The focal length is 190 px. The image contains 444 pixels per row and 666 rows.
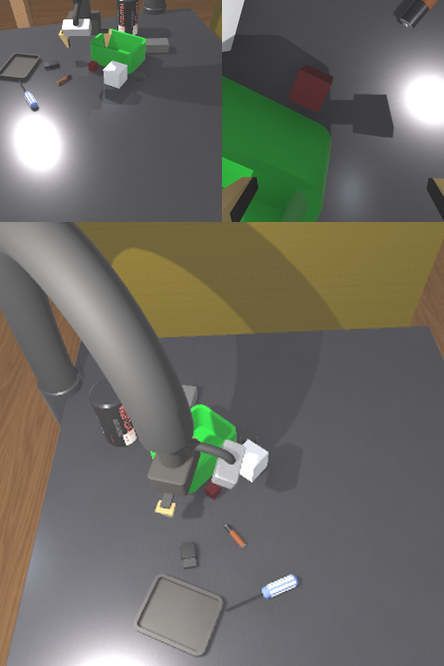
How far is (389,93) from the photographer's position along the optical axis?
0.437 ft

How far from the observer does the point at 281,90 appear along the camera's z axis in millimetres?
138

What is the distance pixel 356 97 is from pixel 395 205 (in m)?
0.11

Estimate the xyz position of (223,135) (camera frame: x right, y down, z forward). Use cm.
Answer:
(-5.0, 1.1, 9.1)

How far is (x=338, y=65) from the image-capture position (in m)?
0.13

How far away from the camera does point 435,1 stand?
0.336 feet

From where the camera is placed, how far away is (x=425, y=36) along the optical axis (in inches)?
4.64

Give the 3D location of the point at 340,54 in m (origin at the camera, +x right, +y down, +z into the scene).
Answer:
(0.005, -0.037, 0.126)

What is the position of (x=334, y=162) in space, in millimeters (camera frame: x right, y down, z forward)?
(2, 42, 158)

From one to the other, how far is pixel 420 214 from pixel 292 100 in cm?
15.2

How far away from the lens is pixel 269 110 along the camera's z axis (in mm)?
127

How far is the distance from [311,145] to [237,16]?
91mm

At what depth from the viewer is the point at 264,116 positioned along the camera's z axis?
12.0 cm

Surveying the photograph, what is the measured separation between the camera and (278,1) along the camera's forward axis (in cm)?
11.7

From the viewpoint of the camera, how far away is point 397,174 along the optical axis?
0.16 metres
